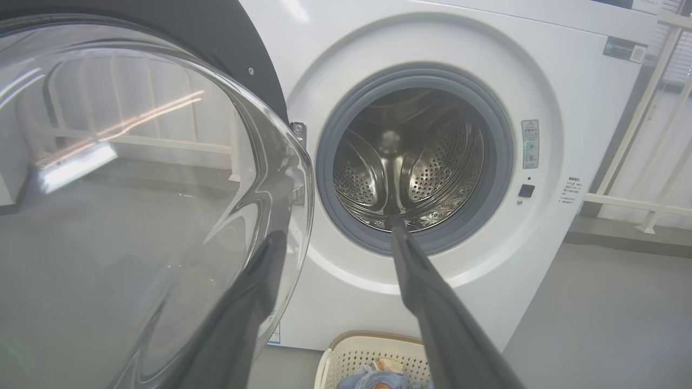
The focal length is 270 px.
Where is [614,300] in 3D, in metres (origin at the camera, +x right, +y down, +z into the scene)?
(0.929, 0.383, 0.863)

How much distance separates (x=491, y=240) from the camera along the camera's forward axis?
0.49 metres

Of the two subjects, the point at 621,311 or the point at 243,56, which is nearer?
the point at 243,56

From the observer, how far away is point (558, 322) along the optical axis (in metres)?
0.77

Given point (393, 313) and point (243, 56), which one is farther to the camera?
point (393, 313)

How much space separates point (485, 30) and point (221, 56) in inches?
13.12

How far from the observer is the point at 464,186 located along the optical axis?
0.47 meters

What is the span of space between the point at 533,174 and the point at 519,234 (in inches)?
4.42

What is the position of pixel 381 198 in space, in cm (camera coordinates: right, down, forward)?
(7.2, 1.8, 51.4)

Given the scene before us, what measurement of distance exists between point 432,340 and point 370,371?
21.39 inches

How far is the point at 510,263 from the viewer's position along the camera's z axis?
1.581 feet

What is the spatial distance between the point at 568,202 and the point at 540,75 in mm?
216

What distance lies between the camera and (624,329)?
0.75m

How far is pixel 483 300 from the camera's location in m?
0.52

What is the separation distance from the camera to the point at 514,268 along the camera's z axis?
485mm

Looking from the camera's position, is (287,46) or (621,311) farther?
(621,311)

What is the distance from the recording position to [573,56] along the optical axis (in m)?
0.35
